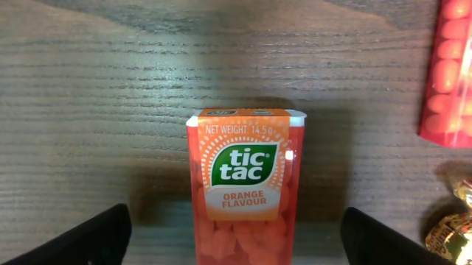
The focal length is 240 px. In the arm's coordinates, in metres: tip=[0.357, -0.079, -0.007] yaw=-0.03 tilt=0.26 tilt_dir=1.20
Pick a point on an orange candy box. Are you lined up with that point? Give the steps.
Orange candy box: pixel (243, 177)
Spot straight below the gripper: (231, 221)
Gap right in the image ≈ 0.004 m
Gap up in the image ≈ 0.025 m
Image right, in the arm's axes = (cos(yaw), sin(yaw)) = (cos(-0.03), sin(-0.03)) = (1.000, -0.030)
Image up, in the arm's axes = (-sin(yaw), cos(yaw)) = (0.030, 1.000)
Move = gap right × image right + gap up × image up = 0.004 × (1.000, -0.030) + 0.025 × (0.030, 1.000) = (0.005, 0.025) m
Target = tip + move = (0.357, -0.079) + (0.005, 0.025) = (0.362, -0.054) m
Length of the move = √(0.005² + 0.025²) = 0.025 m
Lined up (within 0.02 m)? 0.025 ≥ 0.02, so no
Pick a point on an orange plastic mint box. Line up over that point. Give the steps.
Orange plastic mint box: pixel (243, 199)
Spot straight below the gripper: (231, 221)
Gap right in the image ≈ 0.003 m
Gap up in the image ≈ 0.017 m
Image right, in the arm's axes = (cos(yaw), sin(yaw)) = (cos(-0.03), sin(-0.03)) = (1.000, -0.030)
Image up, in the arm's axes = (-sin(yaw), cos(yaw)) = (0.030, 1.000)
Move = gap right × image right + gap up × image up = 0.003 × (1.000, -0.030) + 0.017 × (0.030, 1.000) = (0.004, 0.017) m
Target = tip + move = (0.357, -0.079) + (0.004, 0.017) = (0.361, -0.062) m
Length of the move = √(0.004² + 0.017²) = 0.017 m
Already lined up (within 0.02 m)? 0.017 < 0.02, so yes
